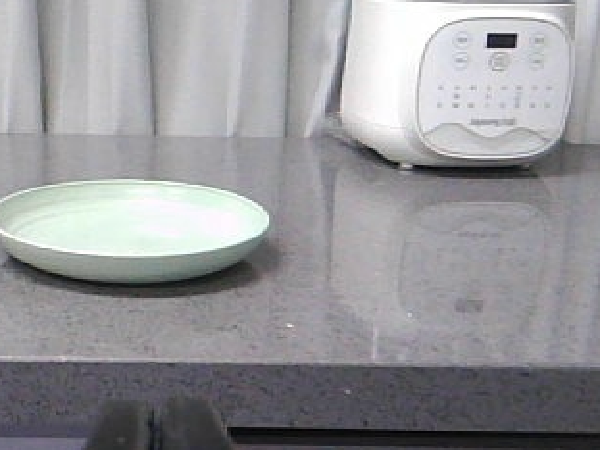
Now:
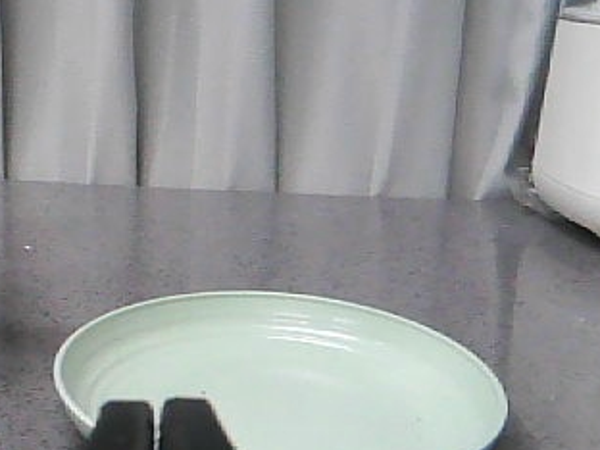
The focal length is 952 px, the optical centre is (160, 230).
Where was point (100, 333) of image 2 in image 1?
[17, 202]
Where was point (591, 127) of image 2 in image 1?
[372, 74]
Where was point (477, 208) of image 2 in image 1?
[306, 143]
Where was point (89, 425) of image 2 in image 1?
[16, 241]
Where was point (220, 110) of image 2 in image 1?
[107, 72]
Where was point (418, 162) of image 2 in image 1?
[261, 109]
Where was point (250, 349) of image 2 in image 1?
[119, 213]
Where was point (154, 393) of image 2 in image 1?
[54, 239]
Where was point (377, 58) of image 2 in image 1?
[227, 29]
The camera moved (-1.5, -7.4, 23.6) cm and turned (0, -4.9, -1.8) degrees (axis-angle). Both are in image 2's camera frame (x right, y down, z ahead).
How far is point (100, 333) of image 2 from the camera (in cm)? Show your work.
Match in image 1: (17, 202)
Lens distortion: small
Without the rotation = (17, 202) rotated by (0, 4.9, 1.8) degrees = (100, 199)
Parallax in y = 199 - 333 = -134 px
Pixels from centre = 199 - 230 = -31 px
Depth = (focal length * move down - pixels from centre * move ahead) / parallax = (952 * (-7.4) - (-31) * 23.6) / (-134) = (-7044.8 - (-731.6)) / (-134) = -6313.2 / (-134) = 47.1 cm
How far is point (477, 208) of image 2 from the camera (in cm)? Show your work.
Match in image 1: (306, 143)
Lens distortion: small
Without the rotation = (306, 143) rotated by (0, 4.9, 1.8) degrees = (393, 148)
Parallax in x = 393 - 477 = -84 px
Pixels from centre = 393 - 160 = 233 px
Depth = (focal length * move right - pixels from centre * move ahead) / parallax = (952 * (-1.5) - 233 * 23.6) / (-84) = (-1428 - 5498.8) / (-84) = -6926.8 / (-84) = 82.5 cm
